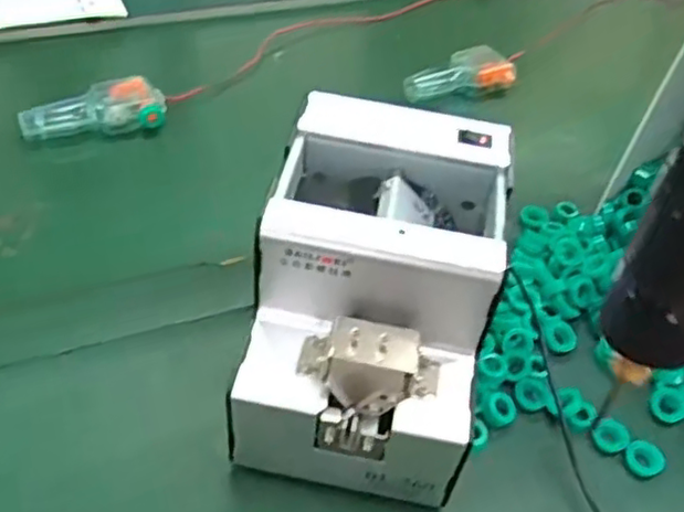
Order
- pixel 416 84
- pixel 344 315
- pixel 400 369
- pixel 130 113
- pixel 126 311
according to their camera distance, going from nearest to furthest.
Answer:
pixel 400 369 < pixel 344 315 < pixel 126 311 < pixel 130 113 < pixel 416 84

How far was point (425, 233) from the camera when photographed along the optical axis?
0.366 metres

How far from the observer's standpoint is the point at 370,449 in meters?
0.375

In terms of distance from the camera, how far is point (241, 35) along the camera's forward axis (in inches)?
35.07

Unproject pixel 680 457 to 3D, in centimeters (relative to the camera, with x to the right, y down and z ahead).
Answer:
(21.0, 12.5, 45.2)

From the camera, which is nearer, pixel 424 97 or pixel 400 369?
pixel 400 369

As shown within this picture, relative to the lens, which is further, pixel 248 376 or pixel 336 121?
pixel 336 121

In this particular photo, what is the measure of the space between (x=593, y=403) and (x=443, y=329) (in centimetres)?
14.6

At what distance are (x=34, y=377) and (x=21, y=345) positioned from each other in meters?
0.029

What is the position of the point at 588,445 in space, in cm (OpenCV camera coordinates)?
(15.3, 11.8, 45.2)

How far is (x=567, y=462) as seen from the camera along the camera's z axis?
1.423ft

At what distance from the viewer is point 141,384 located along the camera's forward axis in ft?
1.570

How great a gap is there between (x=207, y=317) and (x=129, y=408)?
0.078 metres

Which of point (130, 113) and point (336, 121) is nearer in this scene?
point (336, 121)

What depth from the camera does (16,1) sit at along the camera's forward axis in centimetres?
81.2

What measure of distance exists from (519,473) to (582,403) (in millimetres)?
70

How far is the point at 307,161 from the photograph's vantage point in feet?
1.422

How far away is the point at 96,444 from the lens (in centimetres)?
45.8

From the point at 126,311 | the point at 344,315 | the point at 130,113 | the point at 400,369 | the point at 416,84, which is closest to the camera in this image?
the point at 400,369

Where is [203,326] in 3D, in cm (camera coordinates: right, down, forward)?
(-9.5, 4.8, 49.9)

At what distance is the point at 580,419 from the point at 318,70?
0.537 m

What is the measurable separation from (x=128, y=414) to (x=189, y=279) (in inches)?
4.86

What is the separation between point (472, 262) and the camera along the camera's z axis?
1.180 feet
